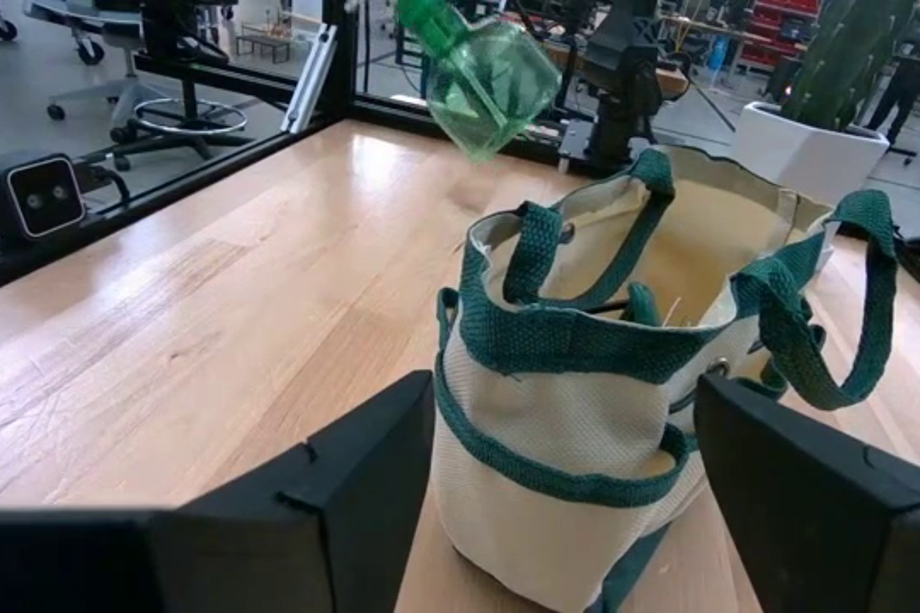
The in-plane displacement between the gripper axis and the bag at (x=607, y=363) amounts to 0.9 cm right and 0.1 cm up.
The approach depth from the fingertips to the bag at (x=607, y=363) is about 1.3 cm.
